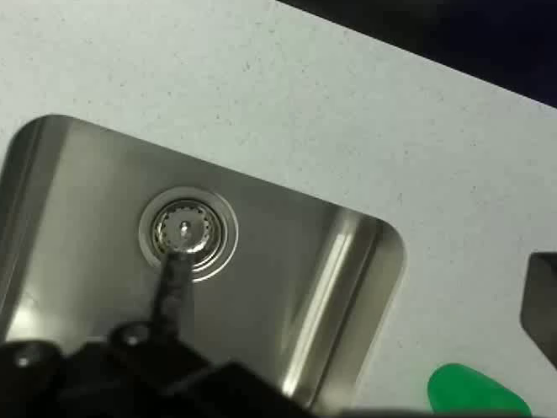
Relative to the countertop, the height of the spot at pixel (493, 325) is 0.0 cm.
